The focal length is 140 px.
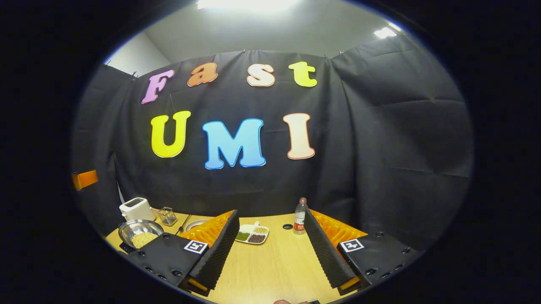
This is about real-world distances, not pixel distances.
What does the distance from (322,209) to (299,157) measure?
43.4 cm

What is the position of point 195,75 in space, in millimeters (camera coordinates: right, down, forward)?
(-520, -616, 665)

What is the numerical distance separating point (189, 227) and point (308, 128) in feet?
3.119

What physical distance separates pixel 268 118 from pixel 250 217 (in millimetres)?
694

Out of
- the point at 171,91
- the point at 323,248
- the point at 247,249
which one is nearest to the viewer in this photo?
the point at 323,248

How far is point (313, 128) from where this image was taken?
0.809 meters

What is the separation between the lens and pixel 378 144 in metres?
0.564

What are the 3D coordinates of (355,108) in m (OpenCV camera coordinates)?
(0.536, -0.336, 0.695)

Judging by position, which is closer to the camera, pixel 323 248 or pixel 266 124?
pixel 323 248

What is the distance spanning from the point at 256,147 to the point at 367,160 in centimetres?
64.8

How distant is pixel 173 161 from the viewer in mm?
675

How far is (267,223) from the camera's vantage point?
0.666 metres

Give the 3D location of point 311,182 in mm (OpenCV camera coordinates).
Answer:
(257, 194, 821)

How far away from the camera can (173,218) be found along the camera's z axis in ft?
1.865

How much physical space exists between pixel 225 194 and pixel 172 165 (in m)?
0.396

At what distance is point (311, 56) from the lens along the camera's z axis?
79.4 centimetres

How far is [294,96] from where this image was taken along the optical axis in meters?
0.786

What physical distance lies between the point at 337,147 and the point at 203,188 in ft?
2.849

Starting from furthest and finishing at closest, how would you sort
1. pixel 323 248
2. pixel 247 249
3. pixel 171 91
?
1. pixel 171 91
2. pixel 247 249
3. pixel 323 248

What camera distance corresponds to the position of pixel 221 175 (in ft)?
2.419

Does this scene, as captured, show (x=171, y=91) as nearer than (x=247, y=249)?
No

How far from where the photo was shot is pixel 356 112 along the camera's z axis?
0.694 meters

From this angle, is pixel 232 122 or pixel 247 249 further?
pixel 232 122
